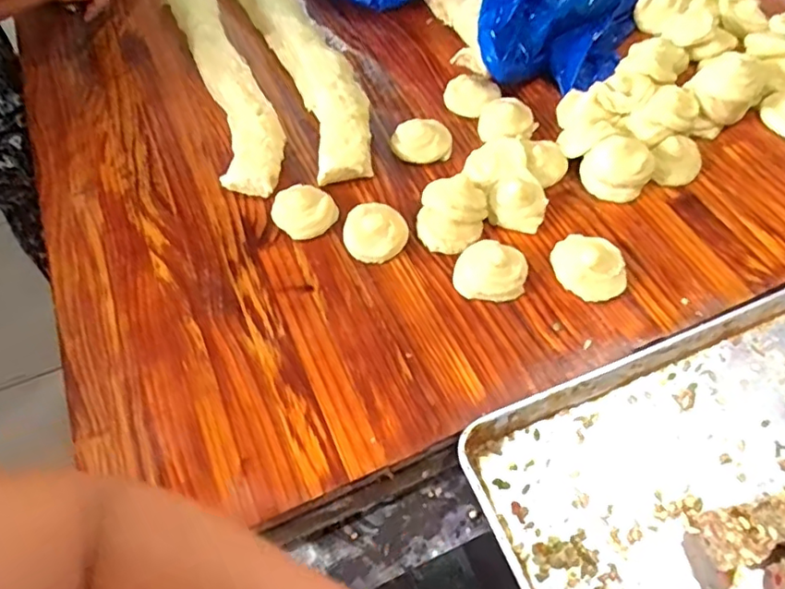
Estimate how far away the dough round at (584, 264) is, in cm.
70.0
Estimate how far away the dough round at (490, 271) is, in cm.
69.9
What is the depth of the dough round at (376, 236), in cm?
74.4
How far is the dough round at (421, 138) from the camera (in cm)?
83.0
